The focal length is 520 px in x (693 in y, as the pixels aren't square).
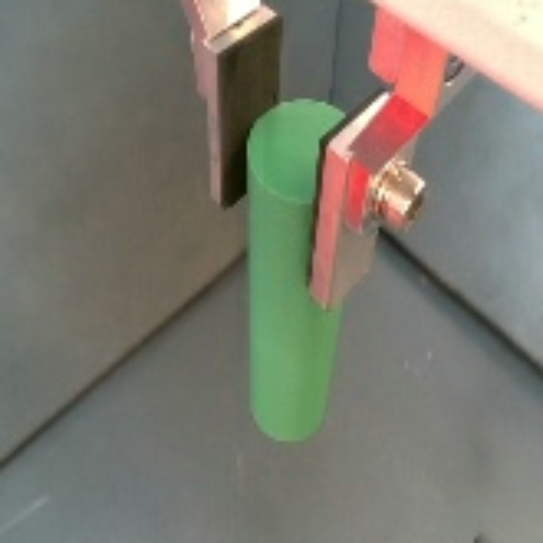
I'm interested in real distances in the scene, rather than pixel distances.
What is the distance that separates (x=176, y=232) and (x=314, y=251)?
0.736 feet

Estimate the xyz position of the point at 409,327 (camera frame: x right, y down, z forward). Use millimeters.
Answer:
(96, 29, 360)

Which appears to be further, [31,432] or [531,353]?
[531,353]

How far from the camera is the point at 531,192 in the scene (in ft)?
1.131

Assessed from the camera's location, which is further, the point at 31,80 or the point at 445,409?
the point at 445,409

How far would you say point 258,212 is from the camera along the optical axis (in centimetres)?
14.7

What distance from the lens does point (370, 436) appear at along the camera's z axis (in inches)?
12.39

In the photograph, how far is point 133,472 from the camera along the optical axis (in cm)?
29.4

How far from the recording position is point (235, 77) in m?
0.140

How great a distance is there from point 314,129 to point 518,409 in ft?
0.813

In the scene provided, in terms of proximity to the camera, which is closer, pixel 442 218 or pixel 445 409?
pixel 445 409

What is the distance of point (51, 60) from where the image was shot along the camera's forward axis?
30.4 cm

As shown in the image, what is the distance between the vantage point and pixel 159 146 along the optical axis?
13.38 inches

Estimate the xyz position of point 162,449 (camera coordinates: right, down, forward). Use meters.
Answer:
(-0.065, 0.080, 0.303)

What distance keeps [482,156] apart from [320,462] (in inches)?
7.57

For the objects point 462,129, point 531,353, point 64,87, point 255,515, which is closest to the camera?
point 255,515

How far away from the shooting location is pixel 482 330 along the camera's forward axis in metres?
0.361

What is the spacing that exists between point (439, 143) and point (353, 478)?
0.191m

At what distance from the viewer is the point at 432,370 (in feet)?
1.122

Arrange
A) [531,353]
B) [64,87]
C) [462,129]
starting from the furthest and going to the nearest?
[462,129]
[531,353]
[64,87]

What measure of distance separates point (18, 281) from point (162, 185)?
10.1 centimetres

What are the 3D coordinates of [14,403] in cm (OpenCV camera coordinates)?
(-14.9, 5.7, 28.9)

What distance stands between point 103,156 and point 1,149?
0.058 meters
